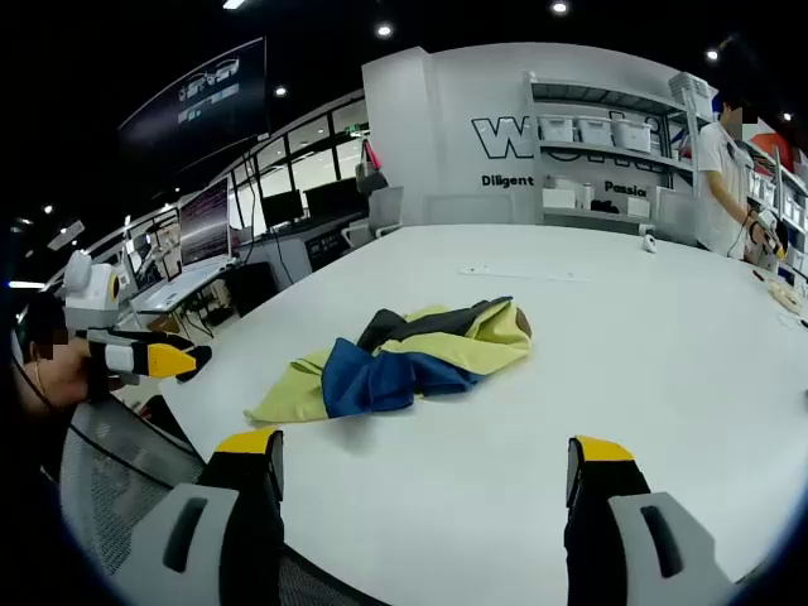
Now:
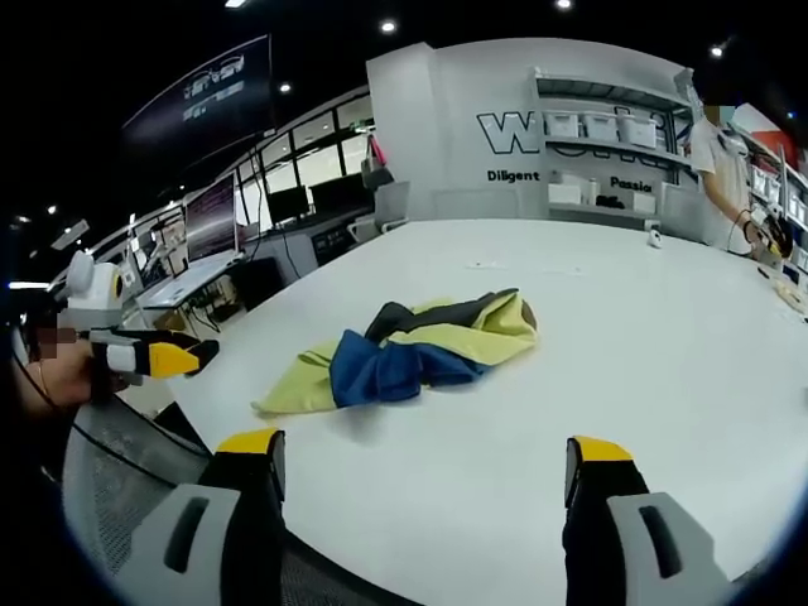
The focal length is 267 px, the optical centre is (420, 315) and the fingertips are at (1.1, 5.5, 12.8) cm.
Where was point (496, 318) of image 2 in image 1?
[490, 326]
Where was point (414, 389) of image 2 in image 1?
[407, 399]
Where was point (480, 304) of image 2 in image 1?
[473, 312]
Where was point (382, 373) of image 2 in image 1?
[374, 382]
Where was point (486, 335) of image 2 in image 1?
[480, 343]
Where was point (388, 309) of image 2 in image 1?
[380, 317]
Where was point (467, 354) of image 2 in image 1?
[460, 363]
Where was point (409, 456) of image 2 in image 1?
[402, 466]
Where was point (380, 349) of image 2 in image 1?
[373, 357]
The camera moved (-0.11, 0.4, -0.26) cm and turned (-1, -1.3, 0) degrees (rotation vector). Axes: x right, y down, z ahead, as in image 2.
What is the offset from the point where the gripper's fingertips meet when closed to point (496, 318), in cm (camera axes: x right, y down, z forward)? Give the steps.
In image 1: (490, 326)
Lens distortion: small
With the camera's turn undone = (490, 326) rotated by (1, 1.3, 0) degrees = (496, 321)
Shift in y = 321 − 318 = 3 px, too small to triangulate
Depth by eye ≈ 32.8 cm
Right of the camera ≈ 9.7 cm
Down from the camera ≈ 0.4 cm
From the fingertips = (right, down, depth) − fingertips = (9.7, 0.4, 32.8) − (1.1, 5.5, 12.8) = (8.6, -5.1, 20.0) cm
Between the fingers? no
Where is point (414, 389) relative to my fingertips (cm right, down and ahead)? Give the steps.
In image 1: (407, 399)
Lens distortion: small
With the camera's turn undone = (407, 399) rotated by (1, 1.3, 0) degrees = (413, 394)
Shift in y = 394 − 389 = 5 px, too small to triangulate
Depth by eye ≈ 27.3 cm
Right of the camera = (x − centre x) × depth / focal length = (414 − 420) × 27.3 / 267 = -0.6 cm
Down from the camera = (y − centre y) × depth / focal length = (389 − 315) × 27.3 / 267 = 7.6 cm
From the fingertips = (right, down, depth) − fingertips = (-0.6, 7.6, 27.3) − (1.1, 5.5, 12.8) = (-1.7, 2.1, 14.5) cm
Between the fingers? no
